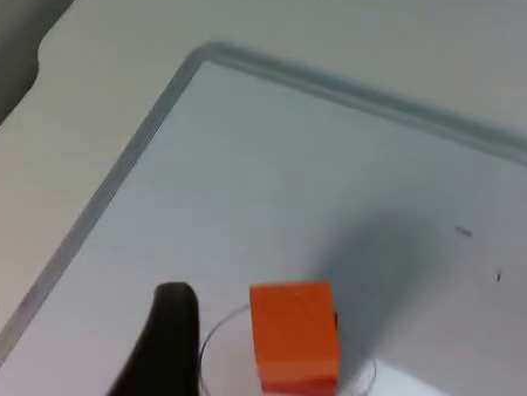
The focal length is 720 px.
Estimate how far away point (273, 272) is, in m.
0.56
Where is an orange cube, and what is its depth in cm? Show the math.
Location: (296, 346)
Edges: (254, 343), (336, 336)
Apparent size = √((336 - 254)² + (343 - 336)²) = 82 px
Actual size ≈ 4.8 cm
Depth = focal length · actual size / apparent size = 720 · 4.8 / 82 = 42.1 cm
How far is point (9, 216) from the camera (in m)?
0.64
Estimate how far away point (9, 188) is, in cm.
65.8
